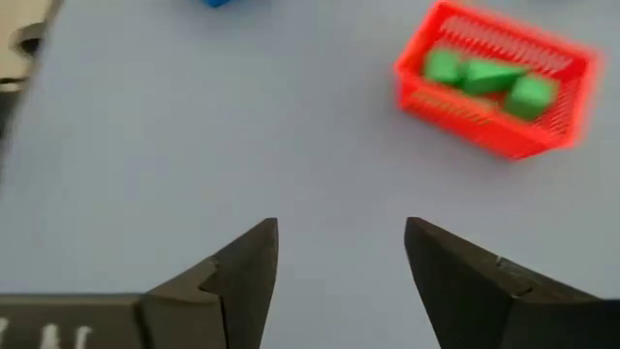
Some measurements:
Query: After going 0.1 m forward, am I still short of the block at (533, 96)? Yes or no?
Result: Yes
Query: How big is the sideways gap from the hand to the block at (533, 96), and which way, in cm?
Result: Right by 19.3 cm
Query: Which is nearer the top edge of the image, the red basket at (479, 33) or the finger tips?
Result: The red basket at (479, 33)
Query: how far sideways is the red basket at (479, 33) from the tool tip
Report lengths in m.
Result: Right by 0.153 m
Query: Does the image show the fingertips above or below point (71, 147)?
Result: Below
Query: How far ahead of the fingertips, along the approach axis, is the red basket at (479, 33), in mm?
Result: About 236 mm
